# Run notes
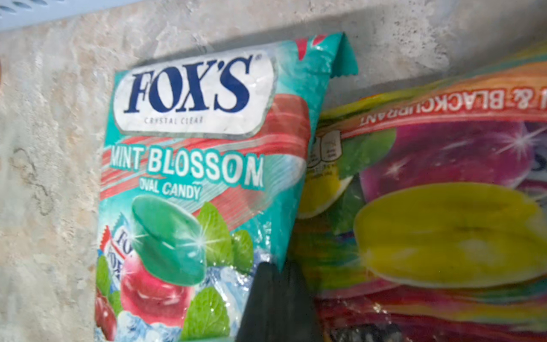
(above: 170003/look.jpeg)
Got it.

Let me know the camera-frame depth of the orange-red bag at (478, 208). 8.4 cm
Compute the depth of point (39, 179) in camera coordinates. 19.4 cm
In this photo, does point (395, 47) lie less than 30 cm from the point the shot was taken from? Yes
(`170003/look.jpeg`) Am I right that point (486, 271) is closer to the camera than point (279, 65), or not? Yes
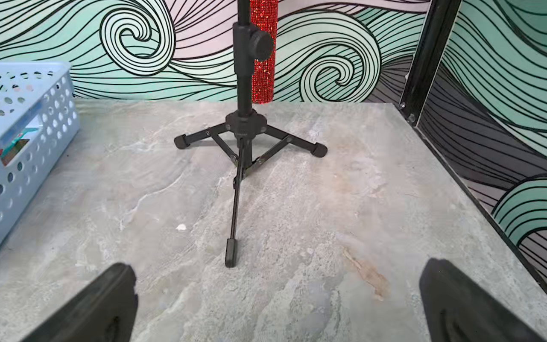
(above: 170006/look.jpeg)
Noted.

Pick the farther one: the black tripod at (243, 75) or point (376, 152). Point (376, 152)
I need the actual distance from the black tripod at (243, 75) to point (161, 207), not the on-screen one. 16.0 cm
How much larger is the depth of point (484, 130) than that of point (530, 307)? 13.4 cm
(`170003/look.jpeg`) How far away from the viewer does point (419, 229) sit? 9.0 cm
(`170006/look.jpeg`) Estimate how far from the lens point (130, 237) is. 28.3 cm
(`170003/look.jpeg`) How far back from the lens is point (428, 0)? 12.7 cm
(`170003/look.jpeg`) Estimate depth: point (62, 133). 19.1 cm
